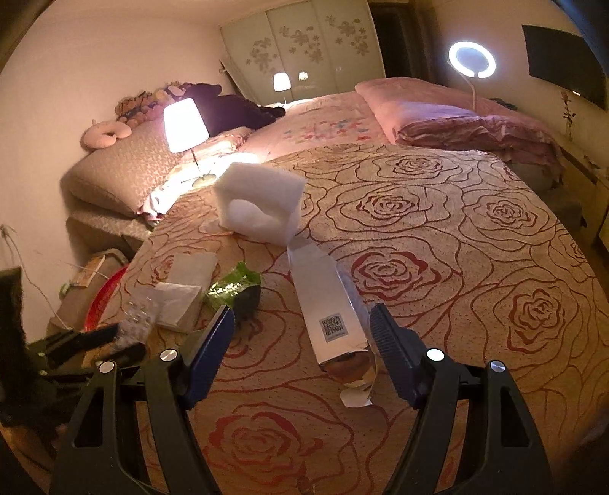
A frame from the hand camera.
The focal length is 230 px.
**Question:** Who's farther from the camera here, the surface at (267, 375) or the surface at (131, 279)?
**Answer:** The surface at (131, 279)

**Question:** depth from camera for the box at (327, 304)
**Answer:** About 13.8 cm

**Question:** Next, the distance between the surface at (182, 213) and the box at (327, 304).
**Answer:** About 31.3 cm

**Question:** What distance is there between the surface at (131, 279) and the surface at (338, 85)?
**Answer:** About 363.7 cm

